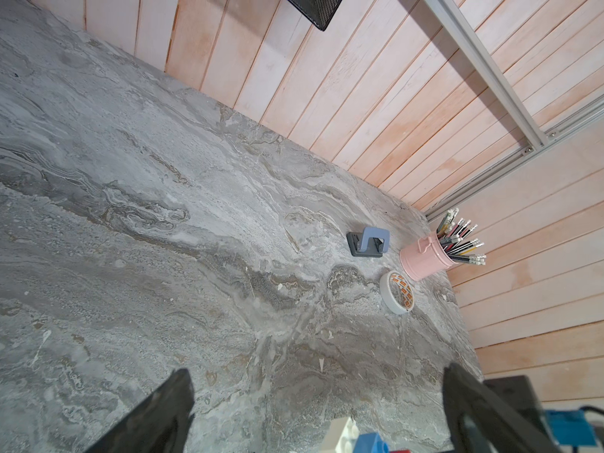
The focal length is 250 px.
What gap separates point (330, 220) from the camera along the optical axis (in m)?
0.573

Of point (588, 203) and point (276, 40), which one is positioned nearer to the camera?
point (276, 40)

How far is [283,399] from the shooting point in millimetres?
337

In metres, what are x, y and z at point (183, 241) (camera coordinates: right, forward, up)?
(-0.165, 0.370, -0.021)

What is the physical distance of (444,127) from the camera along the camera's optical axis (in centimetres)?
65.8

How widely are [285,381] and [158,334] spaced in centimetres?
17.2

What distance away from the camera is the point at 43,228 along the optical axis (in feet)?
0.968

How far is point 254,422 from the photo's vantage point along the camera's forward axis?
0.308 metres

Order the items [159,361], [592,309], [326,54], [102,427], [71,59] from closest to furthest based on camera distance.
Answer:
[102,427] < [159,361] < [71,59] < [326,54] < [592,309]

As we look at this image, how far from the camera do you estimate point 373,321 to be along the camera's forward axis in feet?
1.623

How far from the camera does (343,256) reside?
53.9cm

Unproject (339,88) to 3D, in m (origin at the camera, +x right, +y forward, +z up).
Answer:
(0.085, 0.565, 0.285)

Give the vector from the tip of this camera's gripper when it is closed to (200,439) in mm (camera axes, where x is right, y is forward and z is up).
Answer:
(-114, 181, -161)

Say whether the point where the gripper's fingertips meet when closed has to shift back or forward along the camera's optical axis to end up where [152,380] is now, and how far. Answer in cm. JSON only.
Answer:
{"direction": "forward", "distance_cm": 18.5}

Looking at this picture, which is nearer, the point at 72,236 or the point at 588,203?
the point at 72,236

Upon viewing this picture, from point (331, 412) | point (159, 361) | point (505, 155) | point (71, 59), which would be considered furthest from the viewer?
point (505, 155)

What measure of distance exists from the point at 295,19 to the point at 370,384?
61.7 centimetres

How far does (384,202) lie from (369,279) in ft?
0.946

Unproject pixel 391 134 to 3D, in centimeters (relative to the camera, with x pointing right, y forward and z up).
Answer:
(23.8, 66.2, 22.7)

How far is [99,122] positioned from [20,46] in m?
0.134

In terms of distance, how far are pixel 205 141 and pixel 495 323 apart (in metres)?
0.862

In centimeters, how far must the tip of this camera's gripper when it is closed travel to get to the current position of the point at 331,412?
33.8

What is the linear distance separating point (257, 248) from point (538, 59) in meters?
0.723

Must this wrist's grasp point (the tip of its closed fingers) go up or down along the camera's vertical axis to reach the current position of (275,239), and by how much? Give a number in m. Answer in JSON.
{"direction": "up", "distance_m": 0.030}

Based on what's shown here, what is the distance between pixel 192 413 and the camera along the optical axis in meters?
0.282

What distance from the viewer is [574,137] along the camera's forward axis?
64.6 centimetres

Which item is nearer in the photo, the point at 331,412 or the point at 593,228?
the point at 331,412
